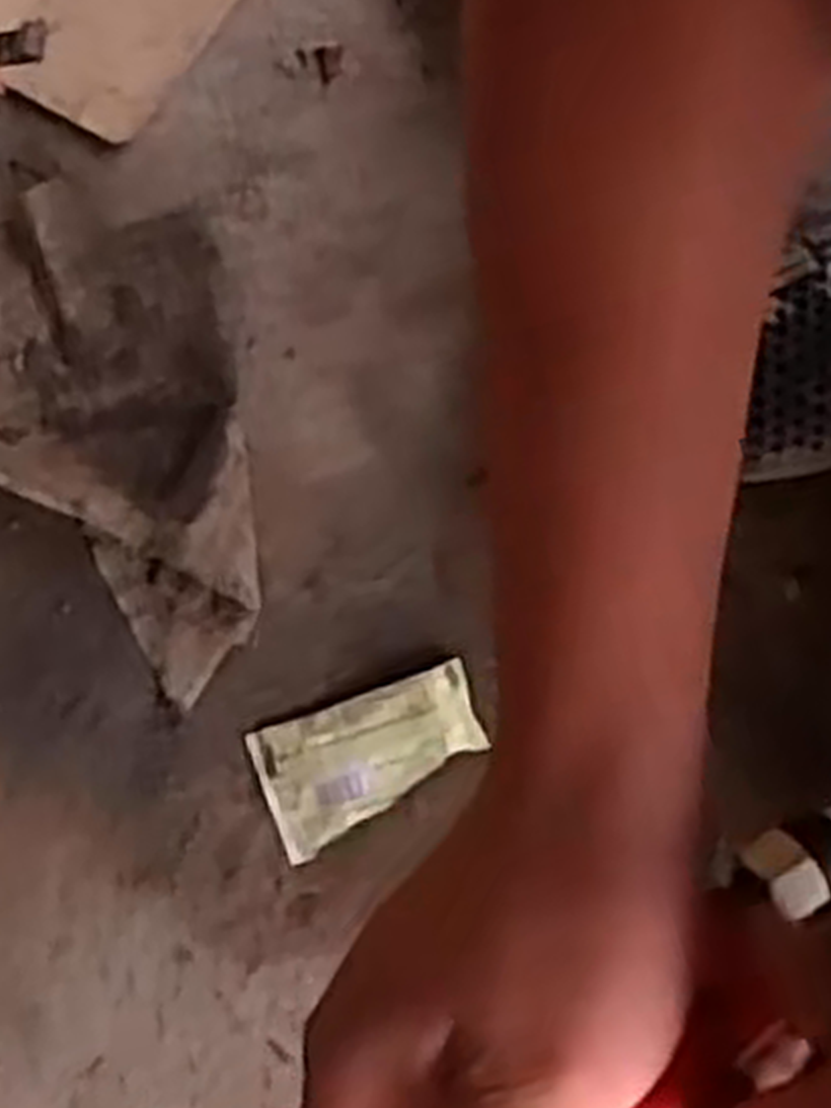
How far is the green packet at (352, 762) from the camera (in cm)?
64.1
